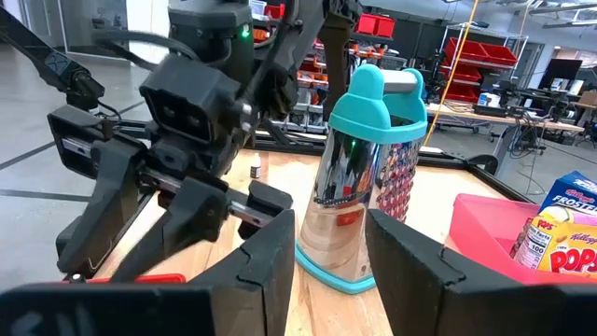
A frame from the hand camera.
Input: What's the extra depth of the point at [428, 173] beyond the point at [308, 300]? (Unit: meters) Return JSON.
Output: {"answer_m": 0.433}
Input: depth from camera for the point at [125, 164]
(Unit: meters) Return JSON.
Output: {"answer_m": 0.199}
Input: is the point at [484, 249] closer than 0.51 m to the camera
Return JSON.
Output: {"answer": true}
